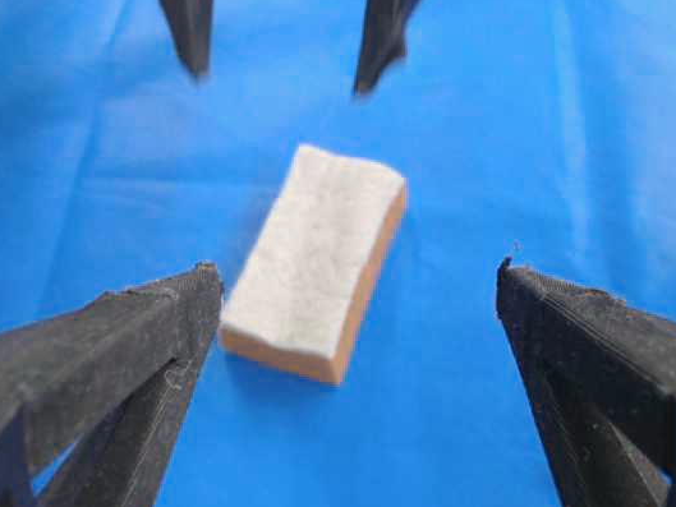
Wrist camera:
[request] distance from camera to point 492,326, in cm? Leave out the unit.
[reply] 37.4
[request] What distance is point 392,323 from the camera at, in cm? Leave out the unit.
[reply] 37.8
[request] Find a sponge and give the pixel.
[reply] 314,259
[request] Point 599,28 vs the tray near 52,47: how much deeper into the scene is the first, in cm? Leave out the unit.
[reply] not visible
